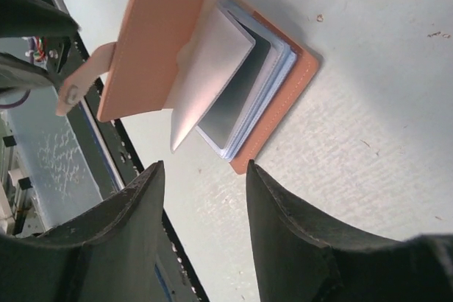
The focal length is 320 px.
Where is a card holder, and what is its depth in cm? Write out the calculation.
Position in the image: (182, 30)
Opposite edges: (119, 35), (266, 140)
Apparent size = √((266 − 119)² + (140 − 35)²) = 181 px
Physical size ≈ 11.4 cm
Distance = focal length × physical size / apparent size = 320 × 11.4 / 181 = 20.2 cm
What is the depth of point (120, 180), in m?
0.406
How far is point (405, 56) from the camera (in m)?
0.150
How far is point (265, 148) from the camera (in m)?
0.225
